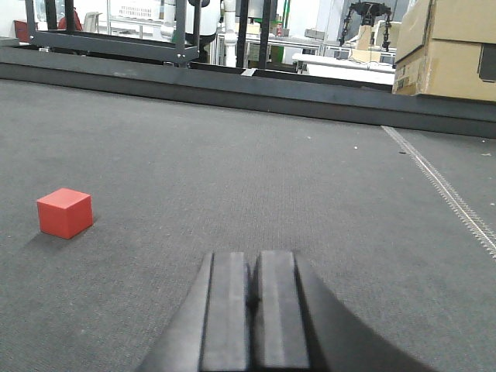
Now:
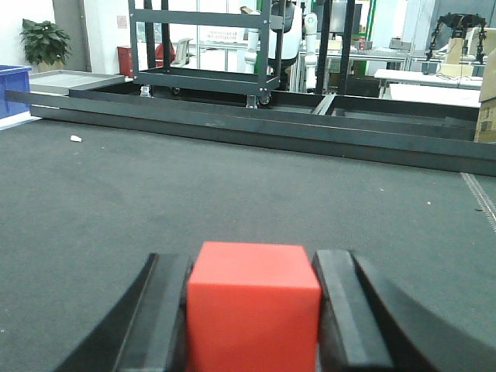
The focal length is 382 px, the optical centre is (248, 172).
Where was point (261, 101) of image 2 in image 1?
[179, 66]
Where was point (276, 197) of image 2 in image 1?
[198, 142]
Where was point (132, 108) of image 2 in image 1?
[22, 54]
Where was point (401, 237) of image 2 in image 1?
[332, 174]
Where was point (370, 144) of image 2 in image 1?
[295, 97]
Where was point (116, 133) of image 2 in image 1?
[2, 83]
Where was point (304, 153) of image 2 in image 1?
[227, 108]
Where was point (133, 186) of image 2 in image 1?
[20, 130]
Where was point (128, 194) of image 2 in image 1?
[12, 137]
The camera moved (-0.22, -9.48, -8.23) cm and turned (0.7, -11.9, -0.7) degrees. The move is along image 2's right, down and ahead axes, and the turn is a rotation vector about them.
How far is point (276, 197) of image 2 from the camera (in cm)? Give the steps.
Match in image 1: (198, 142)
Lens distortion: small
Without the rotation = (198, 142) rotated by (-0.7, 11.9, 0.7) degrees = (278, 147)
Parallax in y = 147 - 197 = -50 px
Pixels from centre = 147 - 172 = -25 px
Depth = (focal length * move down - pixels from centre * move ahead) / parallax = (382 * (-9.48) - (-25) * (-8.23)) / (-50) = (-3621.36 - 205.75) / (-50) = -3827.11 / (-50) = 76.5 cm
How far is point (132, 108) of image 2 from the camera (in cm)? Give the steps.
Match in image 1: (22, 54)
Lens distortion: small
Without the rotation = (22, 54) rotated by (-0.7, 11.9, 0.7) degrees = (120, 68)
Parallax in y = 68 - 108 = -40 px
Pixels from centre = 68 - 172 = -104 px
Depth = (focal length * move down - pixels from centre * move ahead) / parallax = (382 * (-9.48) - (-104) * (-8.23)) / (-40) = (-3621.36 - 855.92) / (-40) = -4477.28 / (-40) = 111.9 cm
